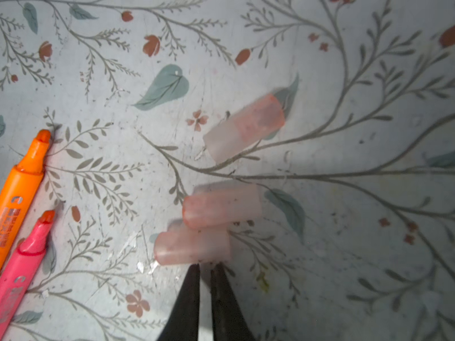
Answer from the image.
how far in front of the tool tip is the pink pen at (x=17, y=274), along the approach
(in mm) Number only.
11

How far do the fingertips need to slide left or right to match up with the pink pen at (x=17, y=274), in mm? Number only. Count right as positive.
-113

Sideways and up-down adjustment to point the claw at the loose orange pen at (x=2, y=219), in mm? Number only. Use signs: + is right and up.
-125, 10

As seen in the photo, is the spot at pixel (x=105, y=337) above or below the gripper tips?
below

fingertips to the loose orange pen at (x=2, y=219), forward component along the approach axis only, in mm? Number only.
26

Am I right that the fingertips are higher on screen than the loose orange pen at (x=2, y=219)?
no

